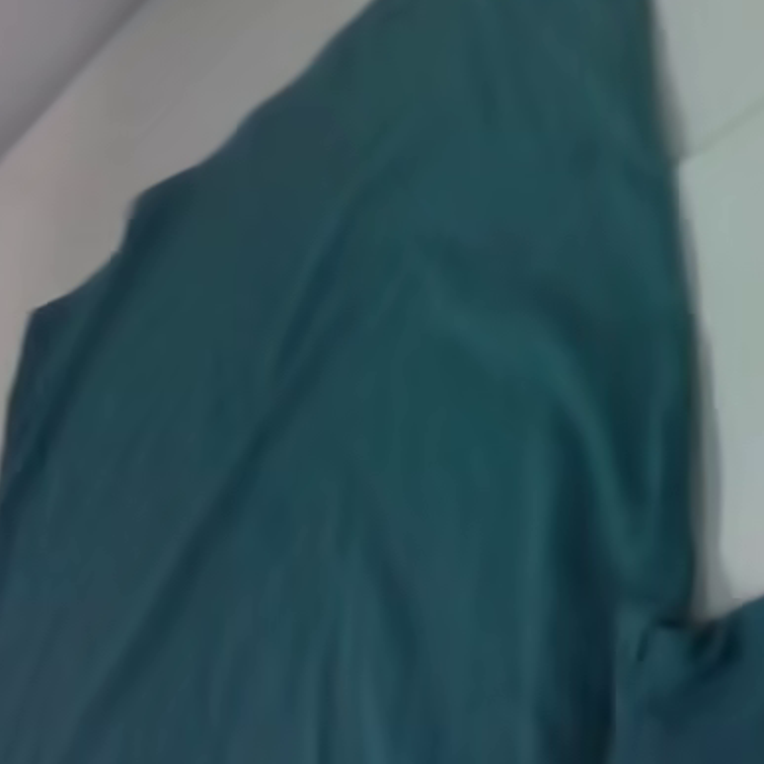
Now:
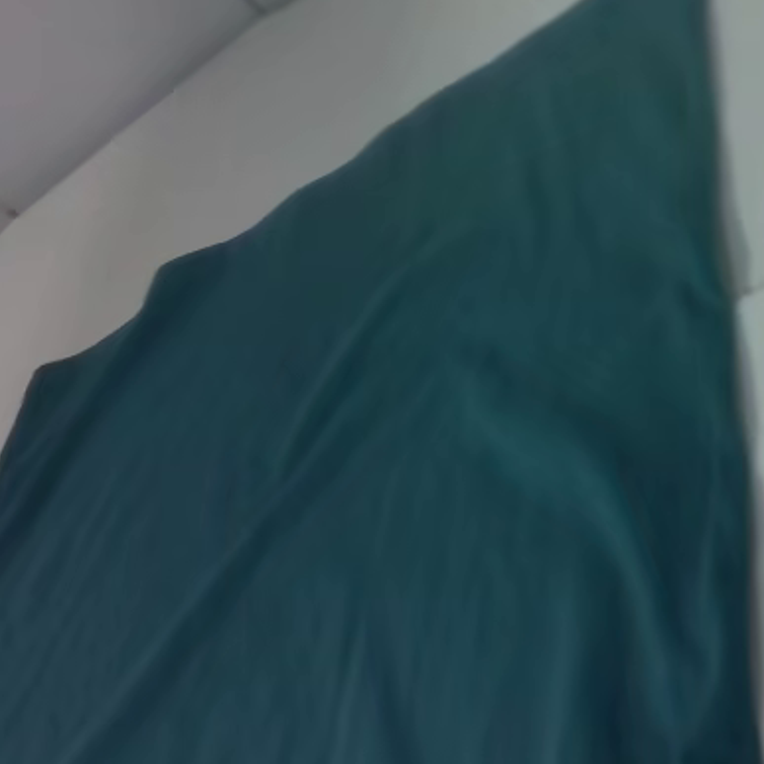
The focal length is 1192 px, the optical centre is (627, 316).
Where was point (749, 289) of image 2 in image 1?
[686, 153]
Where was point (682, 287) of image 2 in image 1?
[622, 158]
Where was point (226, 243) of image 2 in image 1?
[193, 168]
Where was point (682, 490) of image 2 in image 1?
[633, 352]
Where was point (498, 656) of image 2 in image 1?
[478, 525]
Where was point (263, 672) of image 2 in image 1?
[269, 567]
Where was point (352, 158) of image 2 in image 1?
[304, 69]
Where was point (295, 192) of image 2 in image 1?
[253, 110]
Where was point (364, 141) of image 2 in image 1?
[314, 50]
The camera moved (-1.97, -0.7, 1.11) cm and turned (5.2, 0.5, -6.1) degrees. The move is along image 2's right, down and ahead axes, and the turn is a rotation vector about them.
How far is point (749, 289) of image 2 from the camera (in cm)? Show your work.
In image 1: (686, 153)
Lens distortion: small
Corrected for the turn = (686, 153) rotated by (-5.2, -0.5, 6.1) degrees = (686, 269)
Shift in x = 686 - 749 = -63 px
Pixels from centre = 686 - 627 = 59 px
Depth = (focal length * move right - pixels from centre * move ahead) / shift = (1192 * (-1.97) - 59 * 1.11) / (-63) = (-2348.24 - 65.49) / (-63) = -2413.73 / (-63) = 38.3 cm
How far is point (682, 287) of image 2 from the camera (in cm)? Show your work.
In image 1: (622, 158)
Lens distortion: small
Corrected for the turn = (622, 158) rotated by (-5.2, -0.5, 6.1) degrees = (623, 267)
Shift in x = 623 - 682 = -59 px
Pixels from centre = 623 - 627 = -4 px
Depth = (focal length * move right - pixels from centre * move ahead) / shift = (1192 * (-1.97) - (-4) * 1.11) / (-59) = (-2348.24 - (-4.44)) / (-59) = -2343.8 / (-59) = 39.7 cm
